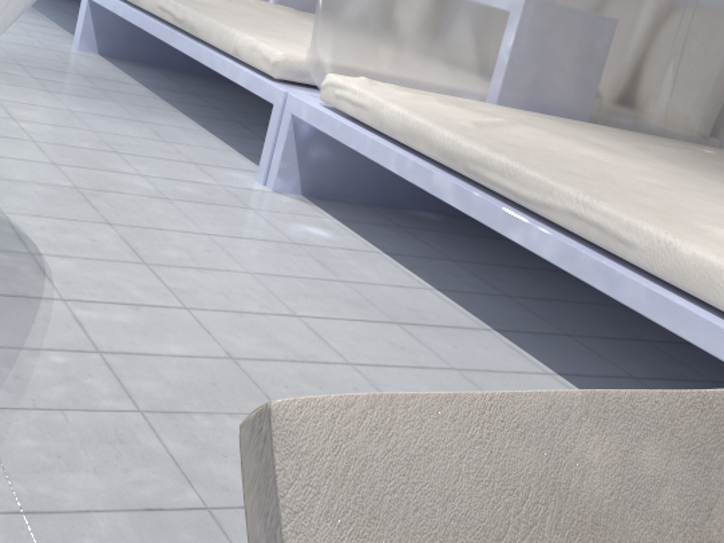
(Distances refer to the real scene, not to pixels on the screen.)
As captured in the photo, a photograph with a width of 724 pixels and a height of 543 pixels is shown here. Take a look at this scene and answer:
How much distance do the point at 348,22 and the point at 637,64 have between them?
3.85 feet

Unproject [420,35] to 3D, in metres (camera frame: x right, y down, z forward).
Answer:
(0.19, -0.74, 3.70)

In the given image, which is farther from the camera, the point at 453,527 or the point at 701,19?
the point at 701,19

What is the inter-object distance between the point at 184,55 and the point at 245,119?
107 centimetres

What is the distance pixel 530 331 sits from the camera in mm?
2841

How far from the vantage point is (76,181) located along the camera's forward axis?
3.11 metres

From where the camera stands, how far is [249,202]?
3375 millimetres

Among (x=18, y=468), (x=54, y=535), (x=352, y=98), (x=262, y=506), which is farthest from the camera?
(x=352, y=98)

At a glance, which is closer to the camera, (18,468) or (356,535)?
(356,535)

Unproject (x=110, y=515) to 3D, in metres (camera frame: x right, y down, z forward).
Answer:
(-0.32, 0.31, 1.54)

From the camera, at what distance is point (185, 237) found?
9.39 feet

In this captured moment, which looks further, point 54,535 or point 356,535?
point 54,535

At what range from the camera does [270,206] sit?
3.39 metres

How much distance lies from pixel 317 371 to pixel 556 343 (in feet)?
2.59

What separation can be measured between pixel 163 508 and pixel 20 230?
3.86ft

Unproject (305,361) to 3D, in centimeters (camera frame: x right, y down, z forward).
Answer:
(-11, 17, 225)

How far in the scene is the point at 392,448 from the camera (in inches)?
32.4

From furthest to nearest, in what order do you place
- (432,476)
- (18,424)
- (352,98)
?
(352,98) → (18,424) → (432,476)

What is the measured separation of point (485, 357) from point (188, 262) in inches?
27.4

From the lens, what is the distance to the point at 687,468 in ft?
3.01

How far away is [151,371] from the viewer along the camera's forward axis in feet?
6.63

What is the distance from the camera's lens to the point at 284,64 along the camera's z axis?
3659mm

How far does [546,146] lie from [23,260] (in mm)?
1354
